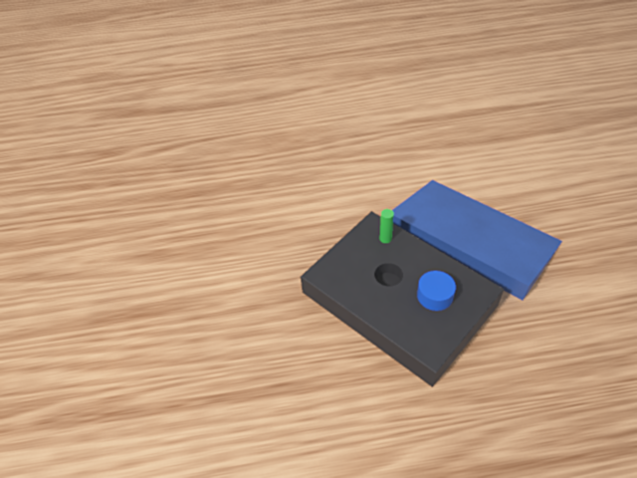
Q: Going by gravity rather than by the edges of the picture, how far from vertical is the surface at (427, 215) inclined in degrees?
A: Roughly 75°
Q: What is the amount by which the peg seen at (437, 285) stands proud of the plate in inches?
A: Roughly 0.4 inches
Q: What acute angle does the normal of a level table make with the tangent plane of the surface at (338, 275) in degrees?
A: Roughly 90°
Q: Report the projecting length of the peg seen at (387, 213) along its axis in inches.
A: Roughly 1.0 inches
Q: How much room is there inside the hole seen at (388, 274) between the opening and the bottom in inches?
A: Roughly 0.4 inches
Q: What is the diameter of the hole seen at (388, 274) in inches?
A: Roughly 0.7 inches
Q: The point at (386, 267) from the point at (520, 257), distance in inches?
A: Roughly 3.5 inches
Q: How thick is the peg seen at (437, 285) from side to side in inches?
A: Roughly 0.8 inches
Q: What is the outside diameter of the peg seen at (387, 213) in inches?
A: Roughly 0.3 inches
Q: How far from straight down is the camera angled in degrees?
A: Roughly 40°
